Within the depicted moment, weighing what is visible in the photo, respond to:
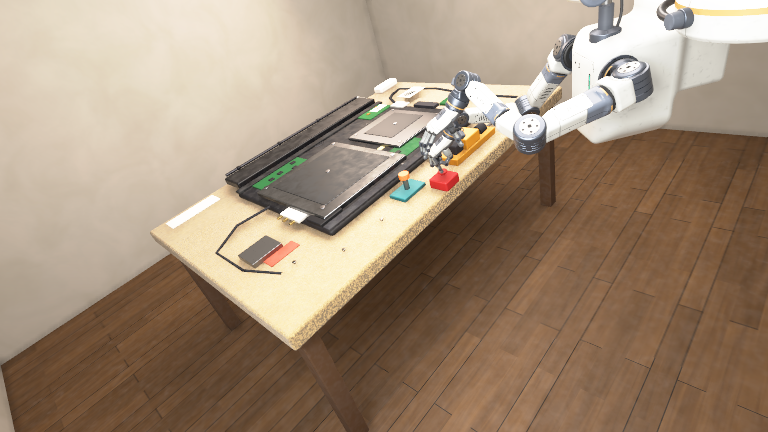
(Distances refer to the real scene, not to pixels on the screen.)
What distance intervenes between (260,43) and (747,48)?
3.365 meters

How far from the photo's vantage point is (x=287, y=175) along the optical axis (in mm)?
2021

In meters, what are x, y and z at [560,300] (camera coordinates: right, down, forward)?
(0.857, 0.410, 2.001)

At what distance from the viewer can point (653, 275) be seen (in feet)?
6.500

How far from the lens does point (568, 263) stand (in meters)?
2.177

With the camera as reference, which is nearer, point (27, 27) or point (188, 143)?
point (27, 27)

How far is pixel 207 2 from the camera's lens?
3.084m

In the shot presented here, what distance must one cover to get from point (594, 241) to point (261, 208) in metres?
1.768

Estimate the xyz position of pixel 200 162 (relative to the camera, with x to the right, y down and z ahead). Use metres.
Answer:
(-1.481, -0.432, 3.325)

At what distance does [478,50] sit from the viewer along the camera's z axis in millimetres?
3601

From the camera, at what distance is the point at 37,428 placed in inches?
86.14

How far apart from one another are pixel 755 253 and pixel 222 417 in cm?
262.9

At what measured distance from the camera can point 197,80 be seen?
3.162 meters

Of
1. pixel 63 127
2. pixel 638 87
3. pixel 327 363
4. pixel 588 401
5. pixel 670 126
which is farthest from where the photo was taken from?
pixel 670 126

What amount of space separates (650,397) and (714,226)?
111.0 centimetres

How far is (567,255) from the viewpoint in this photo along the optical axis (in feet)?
7.298

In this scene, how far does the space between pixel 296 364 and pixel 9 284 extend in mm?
2053

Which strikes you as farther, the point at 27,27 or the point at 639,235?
the point at 27,27

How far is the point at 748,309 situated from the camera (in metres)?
1.725

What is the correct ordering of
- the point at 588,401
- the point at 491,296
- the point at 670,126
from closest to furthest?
1. the point at 588,401
2. the point at 491,296
3. the point at 670,126

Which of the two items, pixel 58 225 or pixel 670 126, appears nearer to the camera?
pixel 58 225

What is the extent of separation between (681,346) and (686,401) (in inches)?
9.66

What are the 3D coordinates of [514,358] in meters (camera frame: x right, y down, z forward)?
(0.575, 0.628, 1.816)
